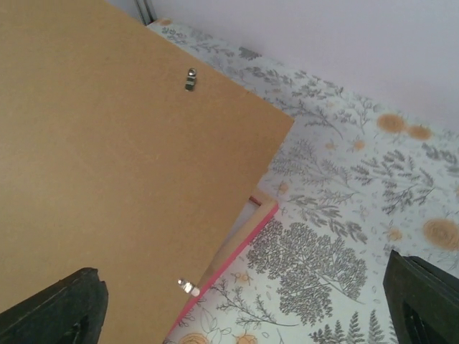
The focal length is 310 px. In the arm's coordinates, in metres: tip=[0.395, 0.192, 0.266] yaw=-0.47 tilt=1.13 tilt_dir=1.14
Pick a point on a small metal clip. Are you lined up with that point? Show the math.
Small metal clip: at (190, 82)
Going straight down, the gripper lands: below the picture
Offset right in the picture ≈ -0.058 m
Offset up in the picture ≈ 0.221 m
Picture right, in the arm's axes = (cos(yaw), sin(yaw)) = (cos(-0.47), sin(-0.47)) = (0.892, -0.453)
Picture up, in the arm's axes = (-sin(yaw), cos(yaw)) = (0.453, 0.892)
Move = offset right × picture right + offset up × picture up = -0.058 × (0.892, -0.453) + 0.221 × (0.453, 0.892) = (0.048, 0.223) m
Target = tip + move = (0.395, 0.192) + (0.048, 0.223) = (0.443, 0.415) m
Length of the move = √(0.048² + 0.223²) = 0.228 m
Lined up (within 0.02 m)? 0.228 ≥ 0.02, so no
